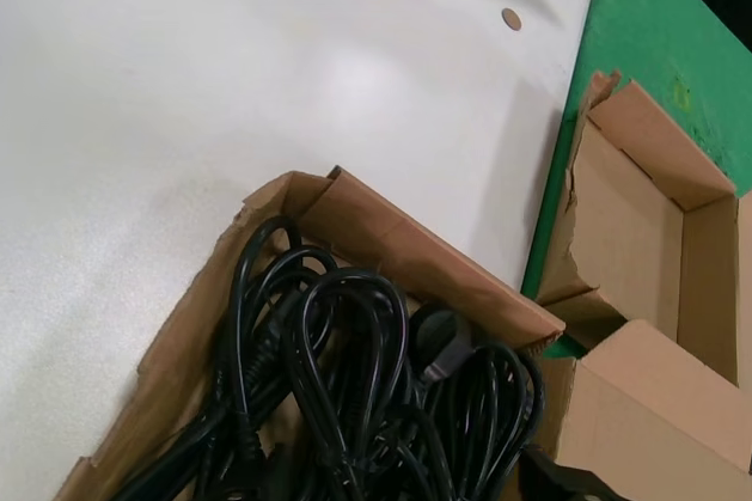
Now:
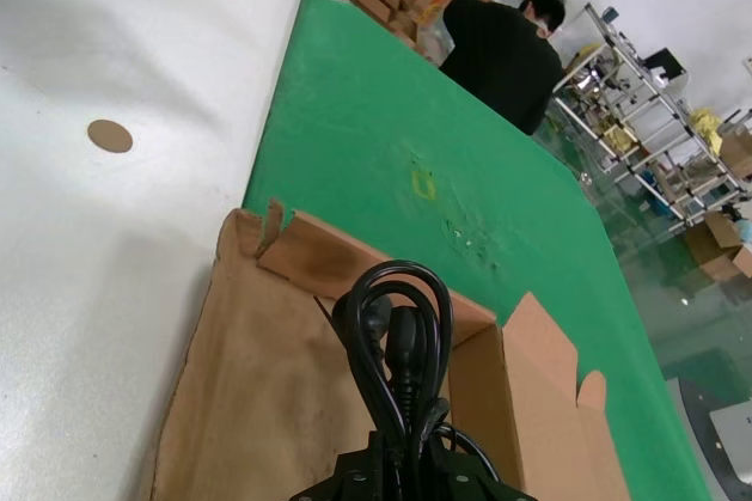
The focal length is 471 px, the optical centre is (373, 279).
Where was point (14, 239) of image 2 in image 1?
[480, 67]
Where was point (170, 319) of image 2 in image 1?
[540, 131]
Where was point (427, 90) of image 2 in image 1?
[695, 21]
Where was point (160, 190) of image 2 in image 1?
[534, 58]
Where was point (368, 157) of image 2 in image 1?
[646, 67]
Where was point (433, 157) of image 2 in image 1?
[692, 78]
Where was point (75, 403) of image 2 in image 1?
[507, 154]
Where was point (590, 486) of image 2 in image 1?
out of view
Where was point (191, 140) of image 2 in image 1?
[547, 30]
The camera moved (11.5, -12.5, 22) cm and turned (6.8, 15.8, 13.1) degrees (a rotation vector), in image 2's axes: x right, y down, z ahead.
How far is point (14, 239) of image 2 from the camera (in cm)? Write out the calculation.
In image 1: (480, 67)
Lens distortion: small
With the camera's turn undone = (480, 67) rotated by (-6.8, -15.8, -13.1) degrees = (306, 130)
Disparity in x = 306 - 14 = 292 px
Pixels from centre = 306 - 373 = -67 px
Depth = (focal length * move right - pixels from centre * move ahead) / disparity = (471 * 11.5 - (-67) * 22) / 292 = (5416.5 - (-1474)) / 292 = 6890.5 / 292 = 23.6 cm
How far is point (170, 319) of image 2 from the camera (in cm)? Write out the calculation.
In image 1: (540, 131)
Lens distortion: small
With the camera's turn undone = (540, 131) rotated by (-6.8, -15.8, -13.1) degrees = (373, 179)
Disparity in x = 373 - 170 = 203 px
Pixels from centre = 373 - 373 = 0 px
Depth = (focal length * move right - pixels from centre * move ahead) / disparity = (471 * 11.5 - 0 * 22) / 203 = (5416.5 - 0) / 203 = 5416.5 / 203 = 26.7 cm
